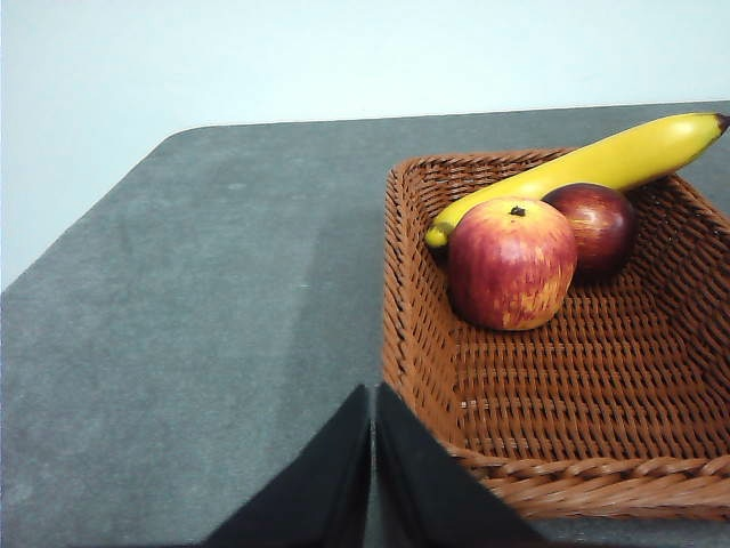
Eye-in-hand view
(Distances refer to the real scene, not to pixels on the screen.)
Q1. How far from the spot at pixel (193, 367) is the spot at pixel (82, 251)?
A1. Around 197 millimetres.

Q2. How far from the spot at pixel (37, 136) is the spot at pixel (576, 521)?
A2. Around 794 millimetres.

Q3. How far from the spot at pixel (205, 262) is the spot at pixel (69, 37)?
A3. Around 450 millimetres.

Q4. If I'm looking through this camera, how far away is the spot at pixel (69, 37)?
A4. Around 648 millimetres.

